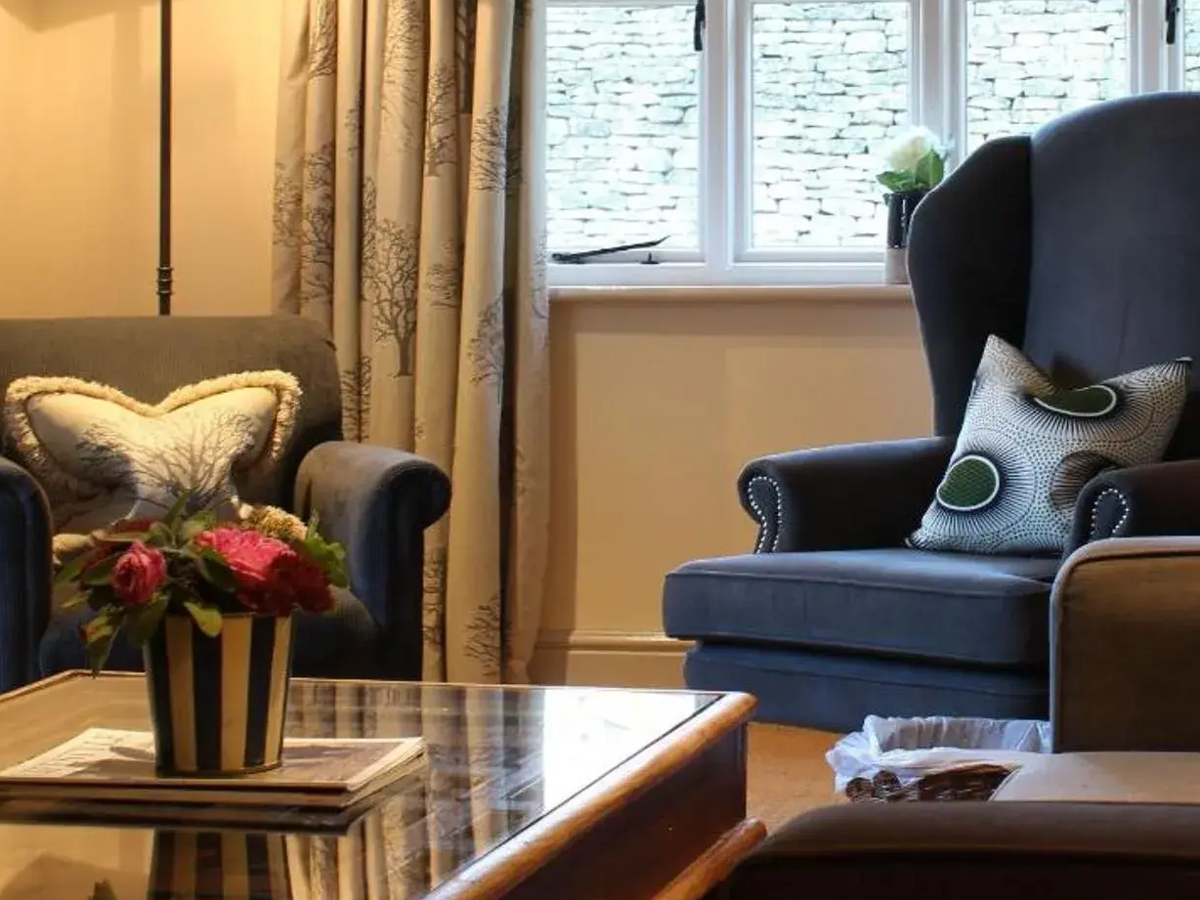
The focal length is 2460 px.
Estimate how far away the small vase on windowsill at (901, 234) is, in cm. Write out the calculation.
Edge pixels: (911, 189), (889, 284)
Real size: about 20.2 cm
Size in pixels = sqrt((911 - 889)^2 + (284 - 189)^2) = 98 px
Depth = focal length * real size / size in pixels = 2460 * 20.2 / 98 = 507.1 cm
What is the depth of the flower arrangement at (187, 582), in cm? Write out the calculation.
Edge pixels: (75, 600), (341, 550)
Real size: about 25.2 cm
Size in pixels = sqrt((341 - 75)^2 + (600 - 550)^2) = 271 px
Depth = focal length * real size / size in pixels = 2460 * 25.2 / 271 = 228.8 cm
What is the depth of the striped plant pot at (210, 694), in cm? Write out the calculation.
Edge pixels: (224, 614), (224, 776)
Real size: about 15.2 cm
Size in pixels = 776 - 614 = 162 px
Depth = focal length * real size / size in pixels = 2460 * 15.2 / 162 = 230.8 cm
